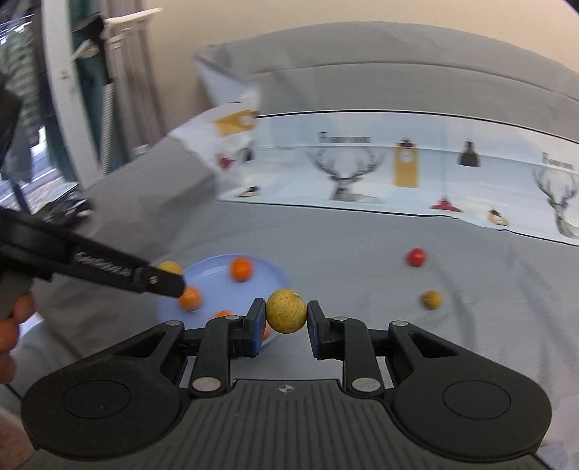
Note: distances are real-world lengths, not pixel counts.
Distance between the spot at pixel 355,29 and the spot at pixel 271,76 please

25.8 cm.

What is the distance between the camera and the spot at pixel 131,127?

78.1 cm.

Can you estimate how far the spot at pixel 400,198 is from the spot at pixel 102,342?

66.1 cm.

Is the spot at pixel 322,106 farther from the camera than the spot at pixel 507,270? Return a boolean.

True

